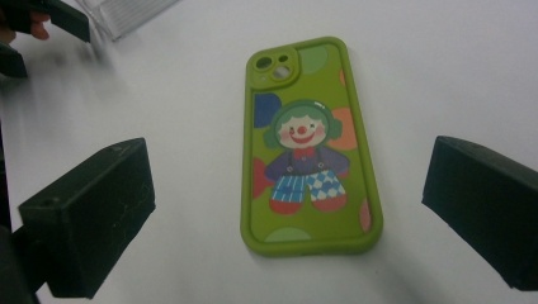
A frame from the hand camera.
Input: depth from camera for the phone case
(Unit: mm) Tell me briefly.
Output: Roughly 149 mm from the viewpoint.
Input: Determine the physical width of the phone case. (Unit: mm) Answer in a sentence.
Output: That'd be about 75 mm.
